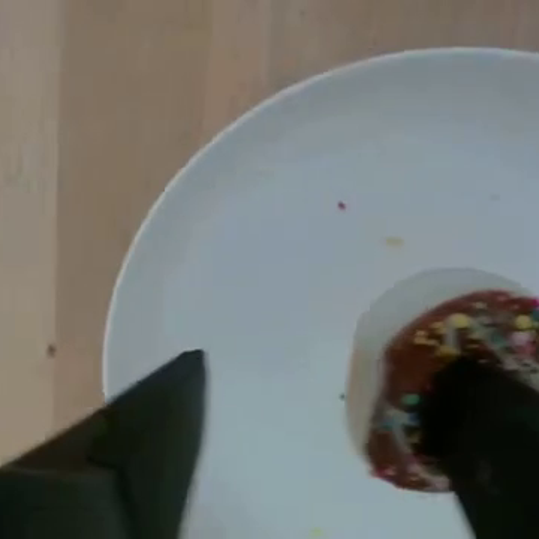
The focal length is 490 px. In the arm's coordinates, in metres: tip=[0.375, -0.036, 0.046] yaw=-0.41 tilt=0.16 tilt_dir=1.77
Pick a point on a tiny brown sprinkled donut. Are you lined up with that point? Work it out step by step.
Tiny brown sprinkled donut: pixel (487, 343)
Spot straight below the gripper: (310, 300)
Offset right in the picture: about 0.037 m
Offset up in the picture: about 0.006 m (measured in the arm's xy plane; from this camera angle, the point appears below the landing spot)
Picture right, in the arm's axes = (cos(yaw), sin(yaw)) = (cos(-0.41), sin(-0.41)) = (0.917, -0.399)
Picture up, in the arm's axes = (-sin(yaw), cos(yaw)) = (0.399, 0.917)
Move = offset right * picture right + offset up * picture up = 0.037 * (0.917, -0.399) + 0.006 * (0.399, 0.917) = (0.036, -0.009) m
Target = tip + move = (0.375, -0.036) + (0.036, -0.009) = (0.411, -0.045) m
Length of the move = sqrt(0.036^2 + (-0.009)^2) = 0.037 m
Lined up (within 0.02 m)? 0.037 >= 0.02, so no
